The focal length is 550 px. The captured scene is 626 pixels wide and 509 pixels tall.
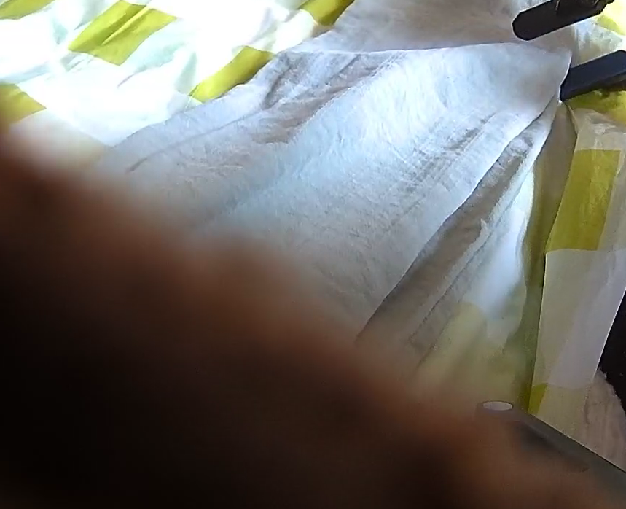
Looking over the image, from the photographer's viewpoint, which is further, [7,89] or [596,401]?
[7,89]

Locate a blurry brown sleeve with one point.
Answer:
(63, 307)

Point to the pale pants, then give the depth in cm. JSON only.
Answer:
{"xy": [354, 146], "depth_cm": 22.9}

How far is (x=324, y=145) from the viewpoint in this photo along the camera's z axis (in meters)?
0.23

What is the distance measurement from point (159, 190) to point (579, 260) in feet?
0.55

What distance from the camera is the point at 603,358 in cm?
18.9

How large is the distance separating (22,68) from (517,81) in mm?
295

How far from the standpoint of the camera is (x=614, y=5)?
1.118 ft

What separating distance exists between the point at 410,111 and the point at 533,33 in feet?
0.29

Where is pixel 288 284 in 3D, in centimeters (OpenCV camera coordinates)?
(-0.8, 1.0, 17.7)

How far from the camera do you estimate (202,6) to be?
33.6cm

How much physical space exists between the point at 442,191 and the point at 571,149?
0.09 meters

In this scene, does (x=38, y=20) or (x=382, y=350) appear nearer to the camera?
(x=382, y=350)

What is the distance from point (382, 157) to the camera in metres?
0.23

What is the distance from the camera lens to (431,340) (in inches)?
6.97

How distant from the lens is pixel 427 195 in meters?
0.21

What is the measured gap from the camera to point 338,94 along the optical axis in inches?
9.81

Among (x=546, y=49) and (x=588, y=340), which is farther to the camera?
(x=546, y=49)

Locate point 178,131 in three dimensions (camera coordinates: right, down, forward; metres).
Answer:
(-0.061, -0.056, 0.239)
